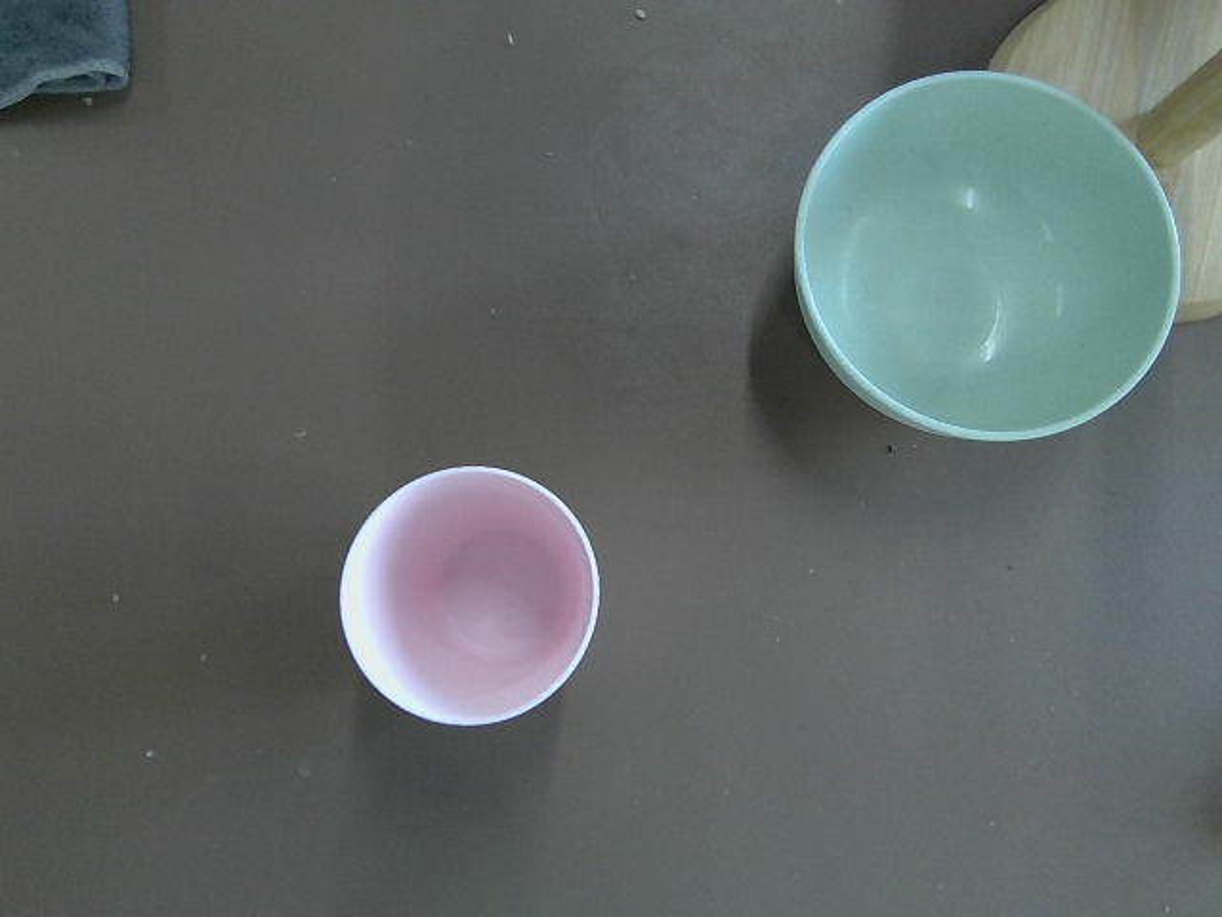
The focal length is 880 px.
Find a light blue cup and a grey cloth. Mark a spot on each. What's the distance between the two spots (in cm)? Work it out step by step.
Light blue cup: pixel (986, 249), depth ≈ 35.3 cm
Grey cloth: pixel (62, 46), depth ≈ 36.2 cm
Offset across the image ≈ 38.6 cm
Depth offset = 36.2 − 35.3 = 0.9 cm
Straight-line distance = √(offset across the image² + depth offset²) = √(38.6² + 0.9²) = 38.6 cm
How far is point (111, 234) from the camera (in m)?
0.365
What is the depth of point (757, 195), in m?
0.369
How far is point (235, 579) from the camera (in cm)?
34.6
